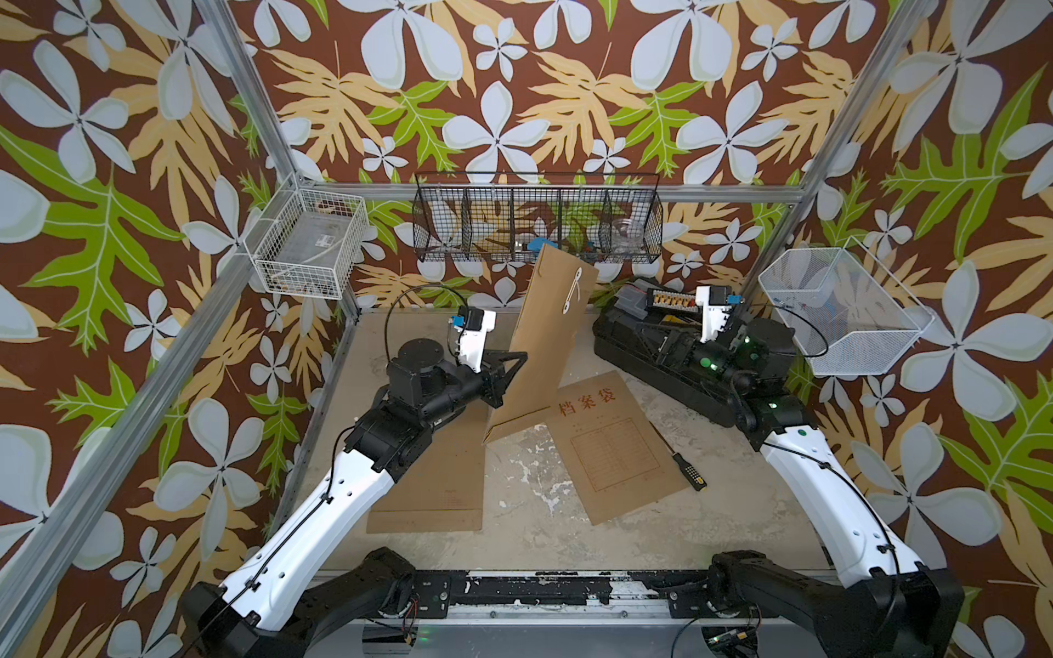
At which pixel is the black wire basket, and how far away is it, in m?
(514, 216), 0.985 m
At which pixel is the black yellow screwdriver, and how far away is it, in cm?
(698, 482), 86.9 cm
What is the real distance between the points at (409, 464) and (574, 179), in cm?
74.5
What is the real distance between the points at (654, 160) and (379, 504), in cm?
97.2
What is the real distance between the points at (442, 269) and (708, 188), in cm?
72.3
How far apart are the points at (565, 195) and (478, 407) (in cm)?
58.2
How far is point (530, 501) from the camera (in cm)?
87.6
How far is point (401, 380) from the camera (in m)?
0.478
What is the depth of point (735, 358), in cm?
59.3
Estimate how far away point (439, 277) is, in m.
1.178
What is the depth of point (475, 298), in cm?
123.6
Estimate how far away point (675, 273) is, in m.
1.159
